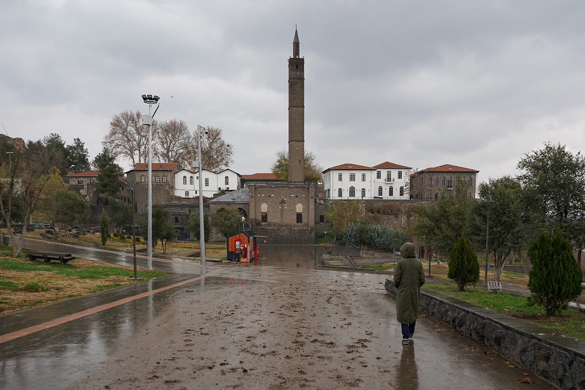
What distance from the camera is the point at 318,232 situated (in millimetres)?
50125

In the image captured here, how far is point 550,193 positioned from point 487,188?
5700mm

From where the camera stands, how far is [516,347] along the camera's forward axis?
4.96 m

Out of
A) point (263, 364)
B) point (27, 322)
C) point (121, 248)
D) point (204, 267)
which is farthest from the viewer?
point (121, 248)

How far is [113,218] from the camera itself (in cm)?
4522

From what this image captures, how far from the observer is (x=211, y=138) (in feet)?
224

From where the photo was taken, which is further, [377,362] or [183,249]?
[183,249]

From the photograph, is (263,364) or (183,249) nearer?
(263,364)

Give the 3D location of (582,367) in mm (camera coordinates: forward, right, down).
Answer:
(3854, 3110, 1853)

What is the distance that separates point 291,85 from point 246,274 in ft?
98.7

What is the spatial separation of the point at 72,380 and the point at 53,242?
26370mm

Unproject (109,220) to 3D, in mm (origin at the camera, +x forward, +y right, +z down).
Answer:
(47781, -24312, 3356)

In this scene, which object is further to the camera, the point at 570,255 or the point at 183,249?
the point at 183,249

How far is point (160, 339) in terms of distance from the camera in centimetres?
589

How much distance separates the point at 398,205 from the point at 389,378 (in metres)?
56.1

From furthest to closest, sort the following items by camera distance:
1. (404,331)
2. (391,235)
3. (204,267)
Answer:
1. (391,235)
2. (204,267)
3. (404,331)

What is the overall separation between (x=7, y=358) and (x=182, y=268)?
41.8 feet

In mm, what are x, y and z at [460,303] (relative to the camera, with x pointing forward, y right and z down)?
(7234, 3394, 2184)

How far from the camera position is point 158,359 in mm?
4969

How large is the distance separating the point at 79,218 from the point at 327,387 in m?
39.6

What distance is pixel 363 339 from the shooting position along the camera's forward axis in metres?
6.10

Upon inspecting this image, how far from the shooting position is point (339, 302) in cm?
977

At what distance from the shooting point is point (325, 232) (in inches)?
1721
